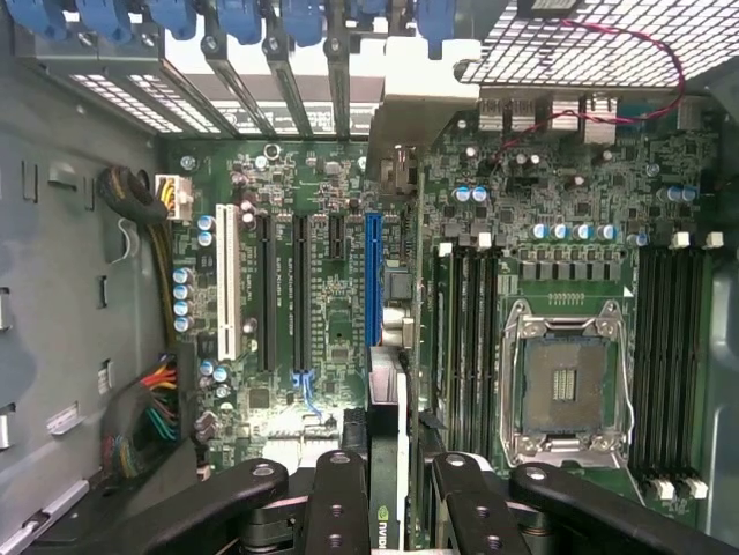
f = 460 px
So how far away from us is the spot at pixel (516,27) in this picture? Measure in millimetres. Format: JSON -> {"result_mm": 167}
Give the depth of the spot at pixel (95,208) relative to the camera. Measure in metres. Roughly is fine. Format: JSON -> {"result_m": 0.20}
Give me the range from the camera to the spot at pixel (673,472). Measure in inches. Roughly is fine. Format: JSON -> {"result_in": 11}
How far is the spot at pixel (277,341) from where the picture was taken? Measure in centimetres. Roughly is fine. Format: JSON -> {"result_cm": 27}
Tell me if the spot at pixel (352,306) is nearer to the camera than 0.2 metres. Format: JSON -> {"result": false}
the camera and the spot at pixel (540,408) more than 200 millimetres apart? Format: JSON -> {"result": true}
